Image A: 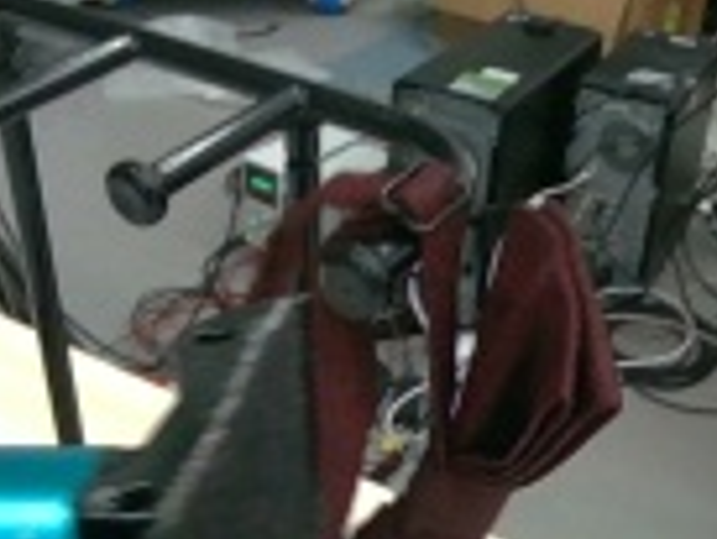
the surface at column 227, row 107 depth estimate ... 2.4m
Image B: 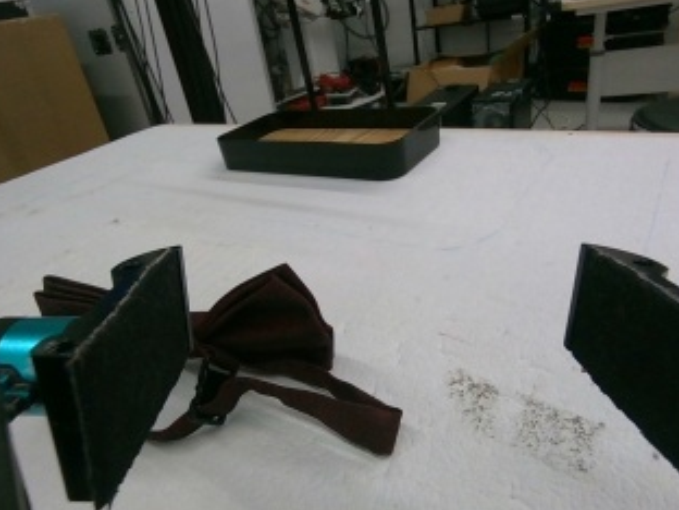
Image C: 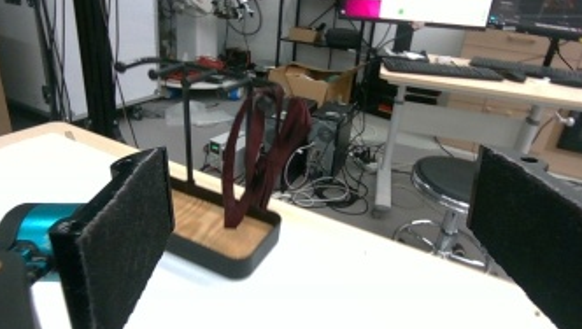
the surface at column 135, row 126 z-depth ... 2.4m
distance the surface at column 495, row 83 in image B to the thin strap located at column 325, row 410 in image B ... 1.9m
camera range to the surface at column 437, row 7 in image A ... 2.7m
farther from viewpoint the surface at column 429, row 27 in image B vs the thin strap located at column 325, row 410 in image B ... The surface at column 429, row 27 in image B
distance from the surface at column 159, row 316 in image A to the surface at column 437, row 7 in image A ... 1.3m
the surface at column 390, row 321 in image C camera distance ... 0.4m
